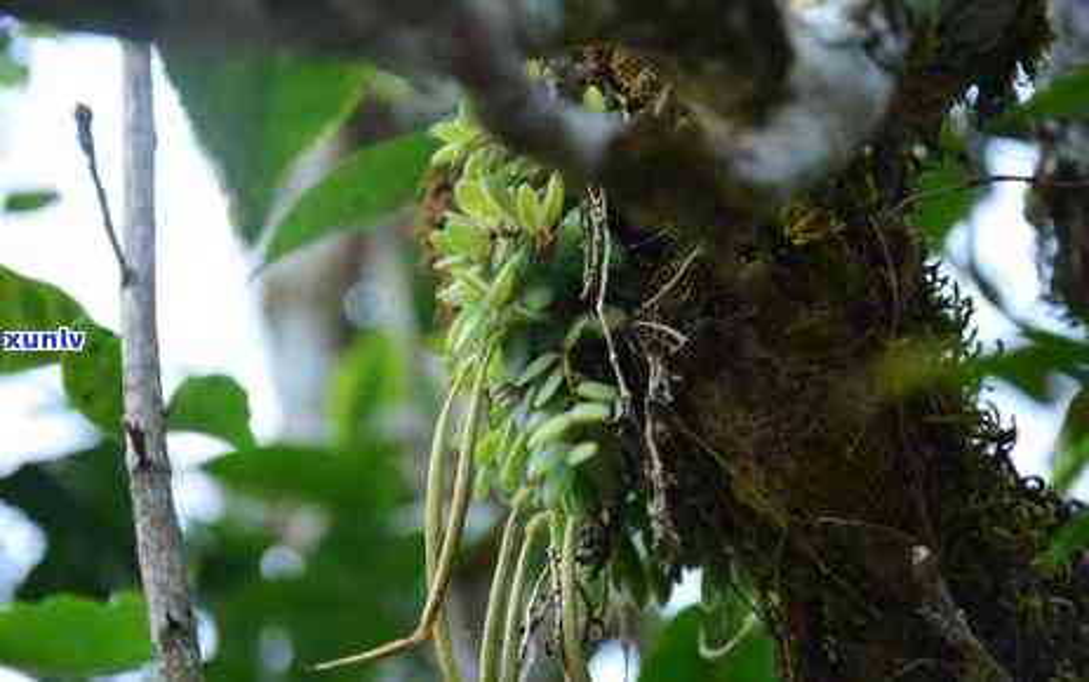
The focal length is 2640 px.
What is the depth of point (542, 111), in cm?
75.7
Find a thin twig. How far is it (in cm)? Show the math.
Pixel: (97, 182)
Edge pixels: (78, 104), (125, 283)
Size in the image = √((125 − 78)² + (283 − 104)²) = 185 px
Actual size ≈ 7.3 cm
Distance = focal length × actual size / size in the image = 2640 × 7.3 / 185 = 104.2 cm
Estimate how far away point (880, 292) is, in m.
1.028
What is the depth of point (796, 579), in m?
1.039
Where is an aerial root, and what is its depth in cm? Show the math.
Pixel: (431, 535)
Edge pixels: (396, 654), (490, 349)
Size in the image = √((490 − 396)² + (654 − 349)²) = 319 px
Actual size ≈ 12.3 cm
Distance = focal length × actual size / size in the image = 2640 × 12.3 / 319 = 101.8 cm
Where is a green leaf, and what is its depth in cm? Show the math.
Pixel: (262, 118)
Edge pixels: (203, 144), (372, 69)
Size in the image = √((372 − 203)² + (144 − 69)²) = 185 px
Actual size ≈ 6.4 cm
Distance = focal length × actual size / size in the image = 2640 × 6.4 / 185 = 91.3 cm
